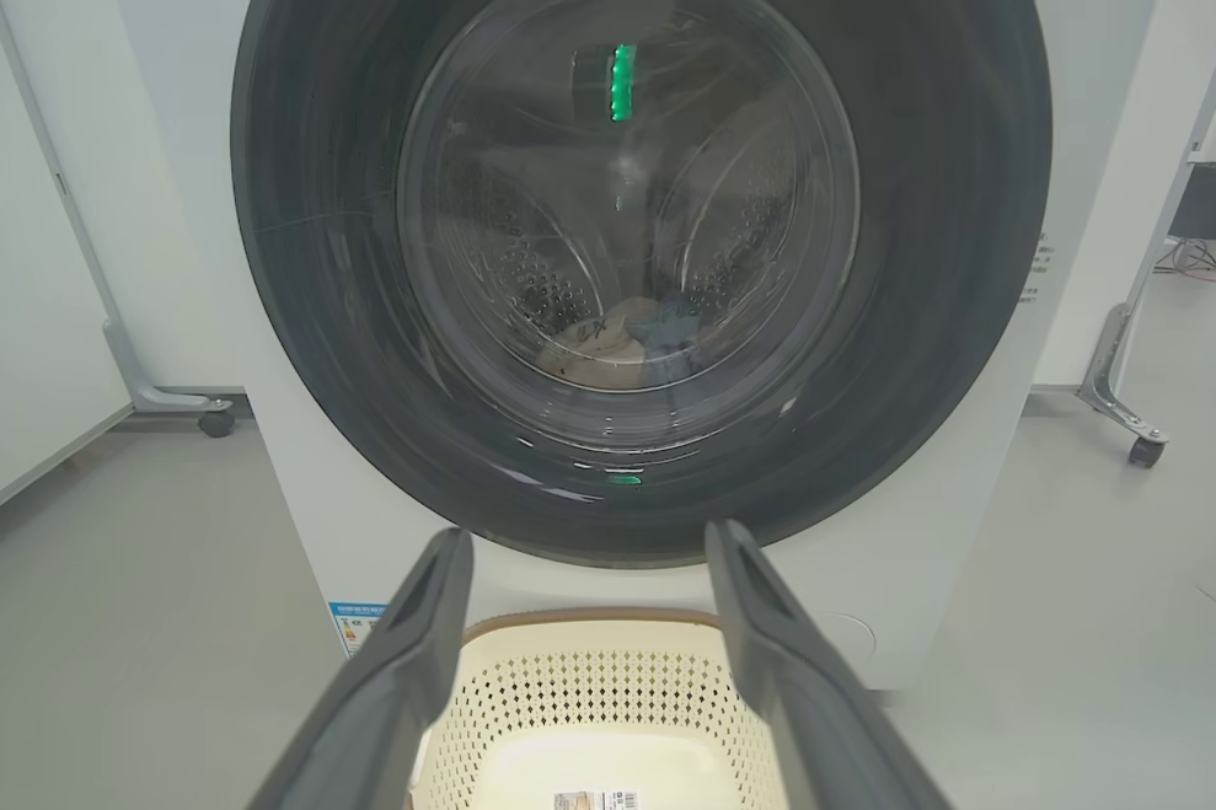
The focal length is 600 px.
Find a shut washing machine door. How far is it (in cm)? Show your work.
Position in the image: (317, 247)
Opposite edges: (256, 283), (1021, 283)
Apparent span = 1021 − 256 = 765 px
True span ≈ 48.8 cm
Distance from the camera = focal length × true span / apparent span = 600 × 48.8 / 765 = 38.3 cm
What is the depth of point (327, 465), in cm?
50.9
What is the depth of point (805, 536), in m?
0.51
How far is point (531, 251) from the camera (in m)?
0.46
